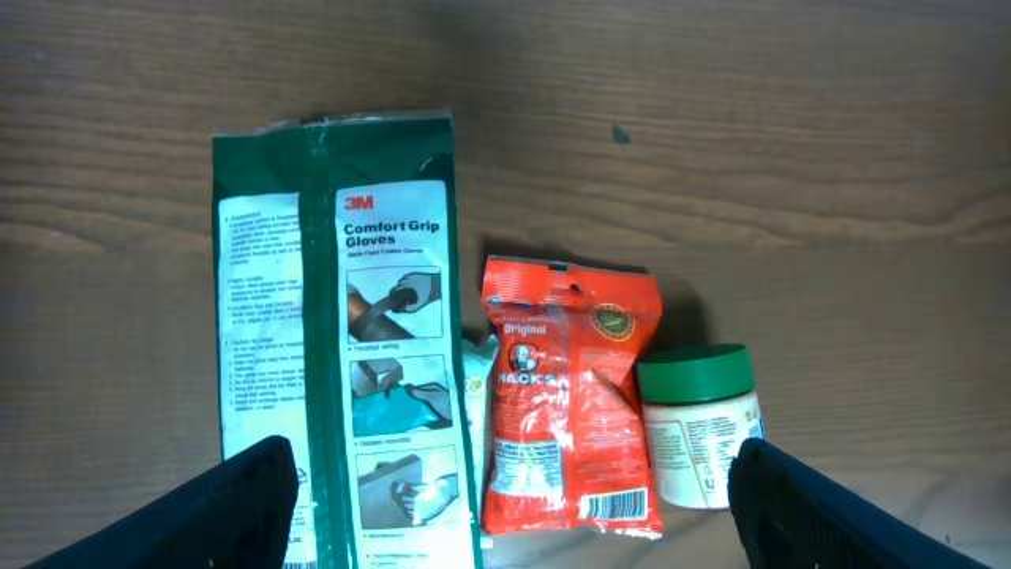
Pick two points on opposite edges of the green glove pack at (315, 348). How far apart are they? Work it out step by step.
Actual span ≈ 12.9 cm
Edges: (220, 355), (457, 338)
Apparent span = √((457 - 220)² + (355 - 338)²) = 238 px
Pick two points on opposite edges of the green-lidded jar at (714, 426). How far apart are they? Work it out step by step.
Actual span ≈ 6.3 cm
Edges: (648, 437), (761, 419)
Apparent span = √((761 - 648)² + (437 - 419)²) = 114 px
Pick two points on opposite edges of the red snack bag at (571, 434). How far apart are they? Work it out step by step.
Actual span ≈ 15.3 cm
Edges: (571, 266), (571, 527)
Apparent span = 527 - 266 = 261 px
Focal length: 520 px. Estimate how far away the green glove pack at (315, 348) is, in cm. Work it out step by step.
Depth = focal length · actual span / apparent span = 520 · 12.9 / 238 = 28.2 cm
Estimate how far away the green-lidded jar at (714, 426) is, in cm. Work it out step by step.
Depth = focal length · actual span / apparent span = 520 · 6.3 / 114 = 28.7 cm
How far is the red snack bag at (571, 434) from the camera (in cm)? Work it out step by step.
Depth = focal length · actual span / apparent span = 520 · 15.3 / 261 = 30.5 cm
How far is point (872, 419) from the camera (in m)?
0.376
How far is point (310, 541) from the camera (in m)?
0.262
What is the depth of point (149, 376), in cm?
27.9
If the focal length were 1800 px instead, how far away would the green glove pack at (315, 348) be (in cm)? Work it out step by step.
Depth = focal length · actual span / apparent span = 1800 · 12.9 / 238 = 97.6 cm
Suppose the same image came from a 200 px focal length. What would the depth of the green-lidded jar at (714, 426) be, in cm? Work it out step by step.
Depth = focal length · actual span / apparent span = 200 · 6.3 / 114 = 11.1 cm
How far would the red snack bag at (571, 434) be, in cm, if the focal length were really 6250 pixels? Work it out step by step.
Depth = focal length · actual span / apparent span = 6250 · 15.3 / 261 = 366.4 cm
